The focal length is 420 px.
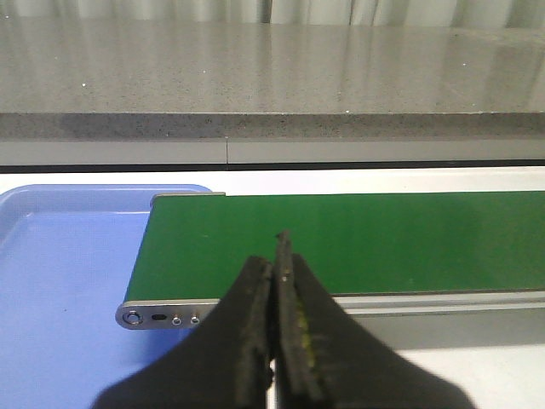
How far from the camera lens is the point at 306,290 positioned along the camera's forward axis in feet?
0.302

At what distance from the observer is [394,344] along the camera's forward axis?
1.247 feet

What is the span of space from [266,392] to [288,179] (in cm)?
53.3

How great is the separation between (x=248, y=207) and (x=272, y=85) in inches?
12.54

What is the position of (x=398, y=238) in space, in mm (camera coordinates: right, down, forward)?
(121, 51, 402)

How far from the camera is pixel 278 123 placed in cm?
60.1

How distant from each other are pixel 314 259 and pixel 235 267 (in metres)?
0.071

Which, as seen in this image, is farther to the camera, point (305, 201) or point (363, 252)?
point (305, 201)

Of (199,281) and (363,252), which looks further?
(363,252)

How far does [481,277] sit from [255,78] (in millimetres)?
497

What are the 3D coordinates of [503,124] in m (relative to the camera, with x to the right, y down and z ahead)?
(0.340, -0.090, 0.622)

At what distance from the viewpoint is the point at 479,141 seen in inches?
25.36

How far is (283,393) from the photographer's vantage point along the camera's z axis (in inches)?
2.90

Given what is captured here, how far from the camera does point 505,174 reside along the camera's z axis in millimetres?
634

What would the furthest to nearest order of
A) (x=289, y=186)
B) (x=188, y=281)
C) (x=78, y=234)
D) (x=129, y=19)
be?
(x=129, y=19) > (x=289, y=186) > (x=78, y=234) > (x=188, y=281)

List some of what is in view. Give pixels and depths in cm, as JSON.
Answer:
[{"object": "belt", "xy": [357, 238], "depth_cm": 40.2}, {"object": "blue tray", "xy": [60, 281], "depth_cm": 42.7}]

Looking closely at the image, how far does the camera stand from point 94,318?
1.274ft

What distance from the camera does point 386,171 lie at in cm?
64.2
